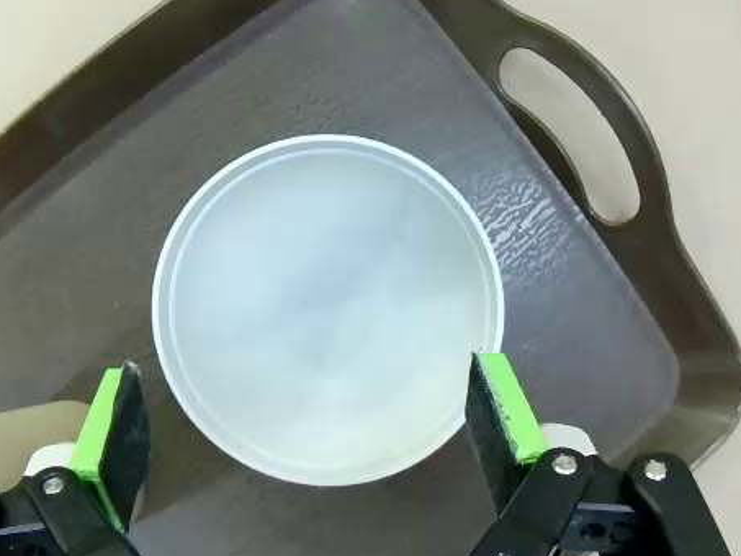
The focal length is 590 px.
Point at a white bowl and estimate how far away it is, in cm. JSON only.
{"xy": [329, 301], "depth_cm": 22.1}
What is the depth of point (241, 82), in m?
0.253
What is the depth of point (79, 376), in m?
0.240
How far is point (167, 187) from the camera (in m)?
0.249
